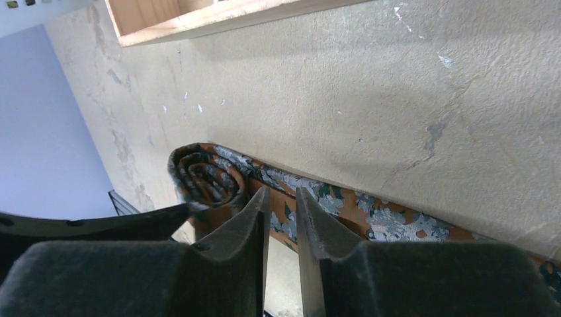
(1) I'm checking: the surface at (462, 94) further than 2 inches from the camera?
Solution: Yes
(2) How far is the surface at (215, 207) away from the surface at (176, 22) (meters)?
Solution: ~0.114 meters
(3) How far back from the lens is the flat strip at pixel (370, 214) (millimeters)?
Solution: 153 millimeters from the camera.
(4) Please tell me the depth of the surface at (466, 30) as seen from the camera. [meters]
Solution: 0.099 meters or so.
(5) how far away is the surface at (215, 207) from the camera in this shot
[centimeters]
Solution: Depth: 19.5 centimeters.
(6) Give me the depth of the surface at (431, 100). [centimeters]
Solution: 11.6 centimeters.
